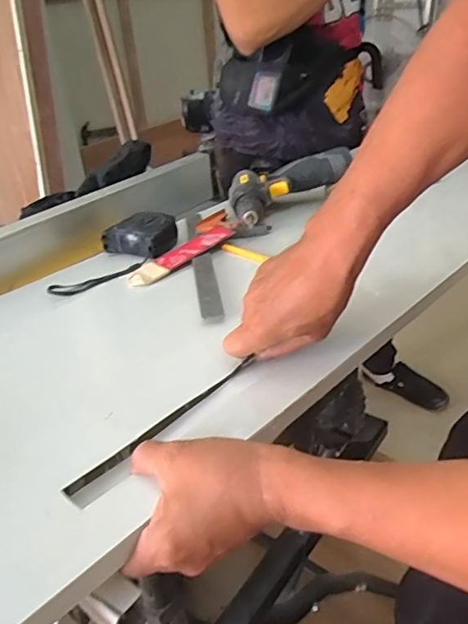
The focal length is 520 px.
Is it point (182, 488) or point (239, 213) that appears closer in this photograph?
point (182, 488)

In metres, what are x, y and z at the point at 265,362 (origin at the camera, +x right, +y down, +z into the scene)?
(0.028, 0.045, 0.473)

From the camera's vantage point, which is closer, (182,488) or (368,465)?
(368,465)

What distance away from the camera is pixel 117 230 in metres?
0.677

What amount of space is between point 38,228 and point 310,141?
590 mm

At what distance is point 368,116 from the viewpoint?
1.113 meters

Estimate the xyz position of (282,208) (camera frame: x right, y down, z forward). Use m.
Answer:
(0.071, -0.151, 0.760)

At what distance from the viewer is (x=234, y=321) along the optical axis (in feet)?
1.770

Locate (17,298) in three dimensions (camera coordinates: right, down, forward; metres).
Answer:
(-0.252, -0.016, 0.601)

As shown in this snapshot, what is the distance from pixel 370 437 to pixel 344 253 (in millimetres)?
470

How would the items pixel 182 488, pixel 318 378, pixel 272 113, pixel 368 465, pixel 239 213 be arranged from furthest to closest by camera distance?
pixel 272 113, pixel 239 213, pixel 318 378, pixel 182 488, pixel 368 465

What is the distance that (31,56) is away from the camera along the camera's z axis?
1533mm

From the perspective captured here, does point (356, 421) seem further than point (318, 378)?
Yes

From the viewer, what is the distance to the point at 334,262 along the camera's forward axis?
40.5cm

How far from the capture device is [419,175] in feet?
1.231

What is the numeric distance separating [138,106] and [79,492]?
7.549ft

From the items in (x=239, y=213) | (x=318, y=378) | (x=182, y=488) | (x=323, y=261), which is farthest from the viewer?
(x=239, y=213)

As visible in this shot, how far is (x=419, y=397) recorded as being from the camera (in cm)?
160.3

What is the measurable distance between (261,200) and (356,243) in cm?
38.7

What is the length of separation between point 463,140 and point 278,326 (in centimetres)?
19.2

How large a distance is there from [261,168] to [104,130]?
1.501m

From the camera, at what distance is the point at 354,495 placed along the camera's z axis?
0.977 ft

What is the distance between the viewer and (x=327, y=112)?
1013 millimetres
